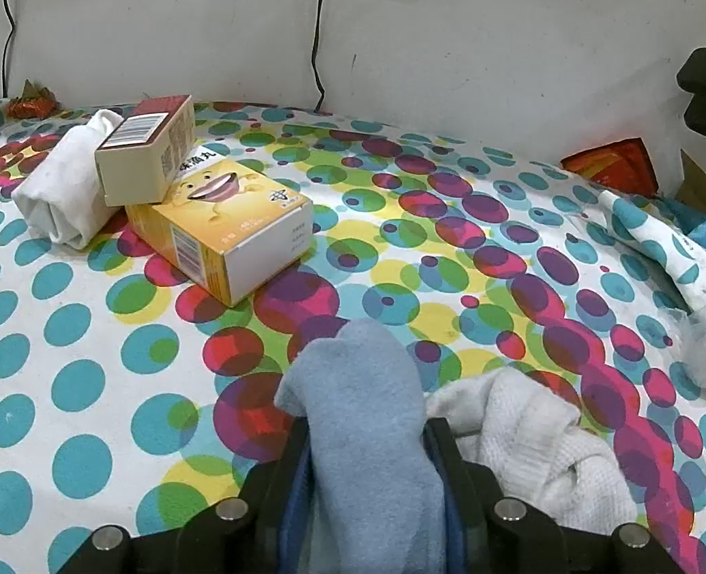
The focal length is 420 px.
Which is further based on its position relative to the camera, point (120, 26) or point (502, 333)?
point (120, 26)

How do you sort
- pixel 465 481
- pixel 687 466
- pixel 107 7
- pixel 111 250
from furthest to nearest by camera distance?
pixel 107 7 → pixel 111 250 → pixel 687 466 → pixel 465 481

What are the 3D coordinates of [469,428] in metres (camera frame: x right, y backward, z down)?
(0.031, -0.103, 0.037)

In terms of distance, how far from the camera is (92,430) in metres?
0.122

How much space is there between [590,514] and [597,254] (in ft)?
0.628

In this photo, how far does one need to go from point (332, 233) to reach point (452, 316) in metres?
0.075

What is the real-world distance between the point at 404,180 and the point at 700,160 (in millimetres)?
287

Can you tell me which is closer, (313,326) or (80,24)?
(313,326)

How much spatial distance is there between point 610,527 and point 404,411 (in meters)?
0.061

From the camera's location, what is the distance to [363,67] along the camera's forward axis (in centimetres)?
29.4

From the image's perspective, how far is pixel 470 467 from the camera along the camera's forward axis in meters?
0.084

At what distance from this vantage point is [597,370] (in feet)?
0.536

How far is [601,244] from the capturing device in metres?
0.238

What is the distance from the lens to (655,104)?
25.5 cm

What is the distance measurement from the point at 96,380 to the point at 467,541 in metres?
0.141

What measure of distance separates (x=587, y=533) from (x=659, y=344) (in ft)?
0.545

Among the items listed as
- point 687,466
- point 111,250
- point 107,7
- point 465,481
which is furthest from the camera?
point 107,7

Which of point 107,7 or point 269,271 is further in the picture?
point 107,7

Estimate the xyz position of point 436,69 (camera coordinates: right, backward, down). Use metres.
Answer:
(0.062, -0.285, -0.167)

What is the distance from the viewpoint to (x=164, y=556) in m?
0.061

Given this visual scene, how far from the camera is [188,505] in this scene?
0.361 feet

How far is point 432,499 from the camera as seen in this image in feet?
0.258

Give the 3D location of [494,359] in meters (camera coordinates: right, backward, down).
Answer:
(0.058, -0.163, 0.029)
